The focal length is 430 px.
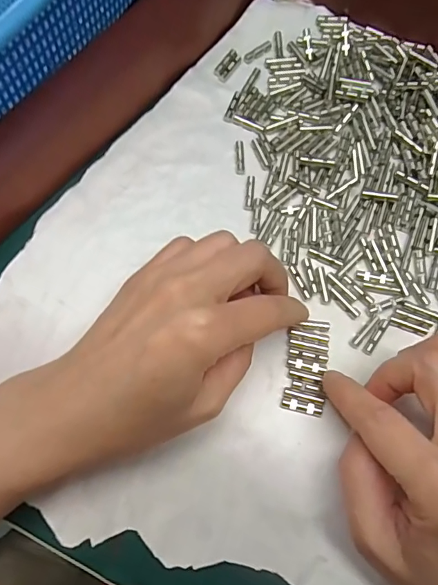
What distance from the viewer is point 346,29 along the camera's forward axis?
28.1cm

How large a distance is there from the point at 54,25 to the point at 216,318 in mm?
187

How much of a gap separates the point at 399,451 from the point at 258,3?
0.280 metres

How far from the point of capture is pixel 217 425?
211mm

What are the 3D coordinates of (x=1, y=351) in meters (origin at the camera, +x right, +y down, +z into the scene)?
(-0.111, 0.030, 0.220)

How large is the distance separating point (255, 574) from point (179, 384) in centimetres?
9.8

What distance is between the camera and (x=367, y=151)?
25.4cm

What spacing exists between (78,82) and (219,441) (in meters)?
0.199

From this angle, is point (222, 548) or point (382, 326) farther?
point (382, 326)

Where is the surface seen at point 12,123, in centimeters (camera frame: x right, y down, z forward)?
(-10.2, -8.3, 21.3)

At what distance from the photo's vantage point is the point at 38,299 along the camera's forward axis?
0.230m

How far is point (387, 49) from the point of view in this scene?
0.274 metres

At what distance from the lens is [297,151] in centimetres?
25.4

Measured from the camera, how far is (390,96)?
0.858 ft

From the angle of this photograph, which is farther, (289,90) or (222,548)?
(289,90)

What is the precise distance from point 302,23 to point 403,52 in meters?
0.067

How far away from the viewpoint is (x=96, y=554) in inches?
7.60

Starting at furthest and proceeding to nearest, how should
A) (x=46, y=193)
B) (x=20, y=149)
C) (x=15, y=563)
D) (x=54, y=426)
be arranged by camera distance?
(x=46, y=193) → (x=20, y=149) → (x=15, y=563) → (x=54, y=426)

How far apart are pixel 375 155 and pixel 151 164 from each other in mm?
132

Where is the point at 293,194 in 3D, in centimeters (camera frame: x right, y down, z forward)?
(4.3, -5.6, 24.6)

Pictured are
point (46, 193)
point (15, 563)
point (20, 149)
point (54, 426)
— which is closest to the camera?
point (54, 426)

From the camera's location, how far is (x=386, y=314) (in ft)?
0.740

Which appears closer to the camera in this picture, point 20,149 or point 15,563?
point 15,563
